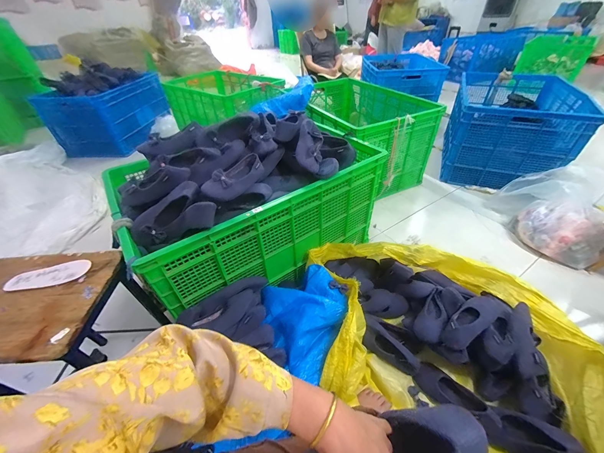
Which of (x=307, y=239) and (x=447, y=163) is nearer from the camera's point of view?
(x=307, y=239)

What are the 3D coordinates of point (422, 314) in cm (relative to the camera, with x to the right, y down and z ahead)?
(45.7, 33.3, 96.7)

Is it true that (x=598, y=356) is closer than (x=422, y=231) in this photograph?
Yes

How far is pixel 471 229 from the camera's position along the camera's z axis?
5.114 feet

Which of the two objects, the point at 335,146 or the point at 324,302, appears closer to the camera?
the point at 324,302

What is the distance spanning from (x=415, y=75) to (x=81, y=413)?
2.92 m

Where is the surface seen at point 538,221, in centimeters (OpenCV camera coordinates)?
(121.8, -2.7, 131.1)

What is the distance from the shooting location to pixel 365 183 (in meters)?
1.13

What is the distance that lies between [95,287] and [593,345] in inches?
58.42

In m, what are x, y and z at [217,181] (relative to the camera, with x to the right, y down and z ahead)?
(-0.268, -0.143, 0.803)

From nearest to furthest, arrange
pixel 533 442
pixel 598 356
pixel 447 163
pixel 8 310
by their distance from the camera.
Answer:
pixel 8 310
pixel 533 442
pixel 598 356
pixel 447 163

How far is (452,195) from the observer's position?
5.828 feet

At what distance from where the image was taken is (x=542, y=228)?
50.48 inches

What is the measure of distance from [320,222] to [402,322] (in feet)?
1.75

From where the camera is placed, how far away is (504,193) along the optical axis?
1.55 metres

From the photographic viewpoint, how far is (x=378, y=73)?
2447mm

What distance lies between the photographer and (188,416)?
0.852 ft

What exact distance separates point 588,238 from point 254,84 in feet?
7.91

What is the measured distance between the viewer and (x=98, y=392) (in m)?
0.21

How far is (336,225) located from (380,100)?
1.38 meters

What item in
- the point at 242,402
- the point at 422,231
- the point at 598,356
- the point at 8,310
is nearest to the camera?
the point at 242,402

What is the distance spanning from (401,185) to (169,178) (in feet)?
4.95

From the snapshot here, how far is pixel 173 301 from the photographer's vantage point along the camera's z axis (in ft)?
2.69
